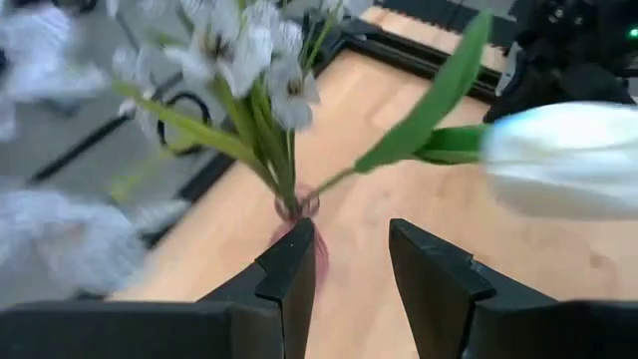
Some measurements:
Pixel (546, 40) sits 30.3 cm from the camera.
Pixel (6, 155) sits 150.3 cm from the camera.
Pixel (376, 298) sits 34.9 cm from the camera.
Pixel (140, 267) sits 35.0 cm from the camera.
